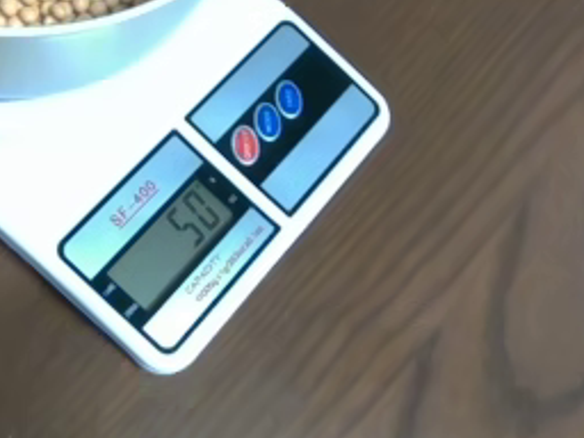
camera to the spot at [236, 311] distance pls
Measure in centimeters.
28.1 cm.
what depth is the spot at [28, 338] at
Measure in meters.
0.252 m.
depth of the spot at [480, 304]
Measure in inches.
12.5 in.
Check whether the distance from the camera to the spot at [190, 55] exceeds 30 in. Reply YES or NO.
NO.
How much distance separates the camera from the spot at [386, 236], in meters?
0.316 m.
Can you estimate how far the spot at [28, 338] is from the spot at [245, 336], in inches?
3.2 in.
